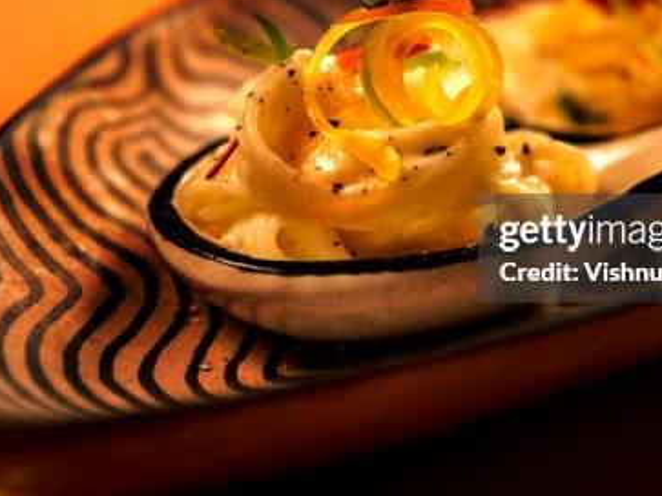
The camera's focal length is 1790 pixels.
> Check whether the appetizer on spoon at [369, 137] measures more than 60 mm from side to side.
no
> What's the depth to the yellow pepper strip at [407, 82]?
about 204 mm
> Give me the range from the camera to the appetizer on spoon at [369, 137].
about 201 mm
